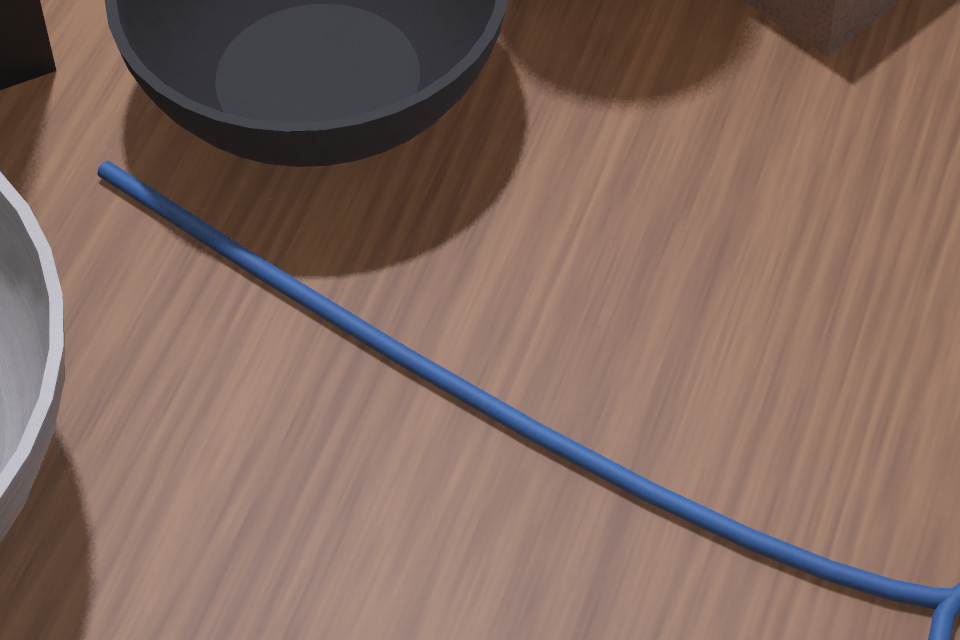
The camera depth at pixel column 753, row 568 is fifty-four centimetres.
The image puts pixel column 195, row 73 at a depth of sixty-three centimetres.
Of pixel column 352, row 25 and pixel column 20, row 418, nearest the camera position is pixel column 20, row 418.
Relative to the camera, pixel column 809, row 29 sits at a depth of sixty-four centimetres.
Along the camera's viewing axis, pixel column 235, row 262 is fifty-nine centimetres out.
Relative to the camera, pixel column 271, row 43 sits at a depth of sixty-four centimetres.
